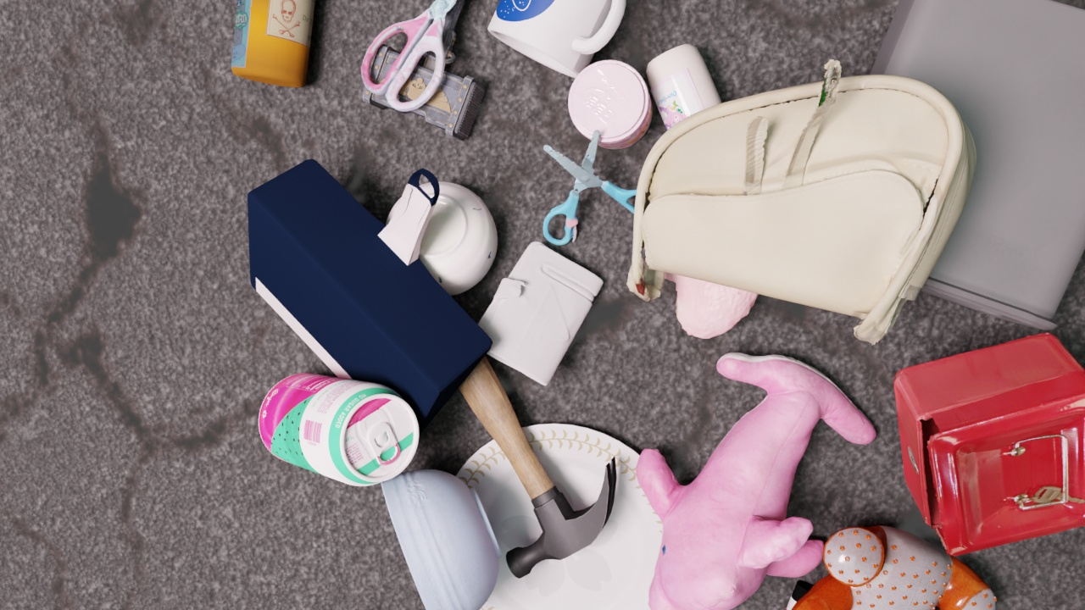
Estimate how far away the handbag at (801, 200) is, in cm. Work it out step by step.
Edges: (643, 163), (955, 225)
Physical span ≈ 22.7 cm
Apparent span = √((955 − 643)² + (225 − 163)²) = 318 px
Focal length ≈ 780 px
Distance from the camera = focal length × physical span ÷ apparent span = 780 × 22.7 ÷ 318 = 55.7 cm
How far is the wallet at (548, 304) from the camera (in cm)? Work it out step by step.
Edges: (566, 257), (506, 365)
Physical span ≈ 11.2 cm
Apparent span = √((566 − 506)² + (365 − 257)²) = 124 px
Distance from the camera = focal length × physical span ÷ apparent span = 780 × 11.2 ÷ 124 = 70.5 cm
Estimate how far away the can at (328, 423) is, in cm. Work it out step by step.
Edges: (258, 417), (418, 444)
Physical span ≈ 14.8 cm
Apparent span = √((418 − 258)² + (444 − 417)²) = 162 px
Distance from the camera = focal length × physical span ÷ apparent span = 780 × 14.8 ÷ 162 = 71.3 cm
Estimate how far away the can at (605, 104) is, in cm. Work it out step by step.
Edges: (610, 59), (610, 149)
Physical span ≈ 7.7 cm
Apparent span = 149 − 59 = 90 px
Distance from the camera = focal length × physical span ÷ apparent span = 780 × 7.7 ÷ 90 = 66.7 cm
